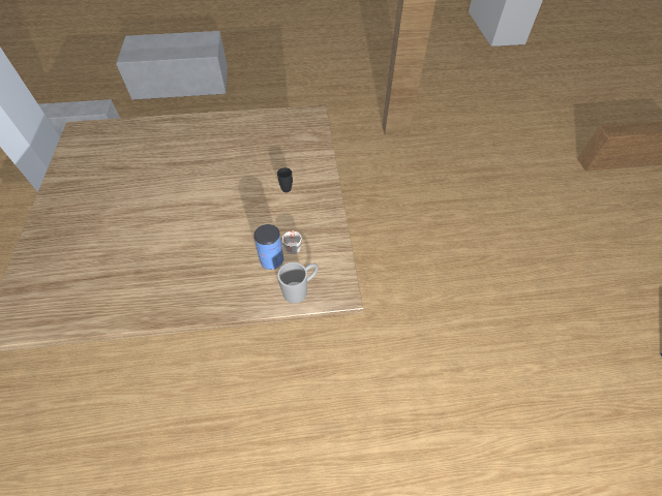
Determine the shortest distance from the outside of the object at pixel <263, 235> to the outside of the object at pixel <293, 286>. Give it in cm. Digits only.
5.5

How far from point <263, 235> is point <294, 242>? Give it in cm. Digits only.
15.1

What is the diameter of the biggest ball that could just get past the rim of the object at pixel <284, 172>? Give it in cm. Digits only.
4.2

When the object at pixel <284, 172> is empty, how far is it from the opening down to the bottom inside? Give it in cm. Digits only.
6.7

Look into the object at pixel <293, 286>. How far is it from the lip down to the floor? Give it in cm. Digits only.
8.2

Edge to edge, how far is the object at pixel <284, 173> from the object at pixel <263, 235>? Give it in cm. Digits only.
21.8

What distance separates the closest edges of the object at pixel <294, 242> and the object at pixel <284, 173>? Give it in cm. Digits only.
18.4

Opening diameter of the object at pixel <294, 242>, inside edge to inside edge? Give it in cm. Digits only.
4.9

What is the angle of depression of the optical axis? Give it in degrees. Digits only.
54

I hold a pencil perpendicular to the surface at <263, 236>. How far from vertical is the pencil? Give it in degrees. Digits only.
1

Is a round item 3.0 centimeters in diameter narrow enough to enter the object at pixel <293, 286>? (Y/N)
Y.

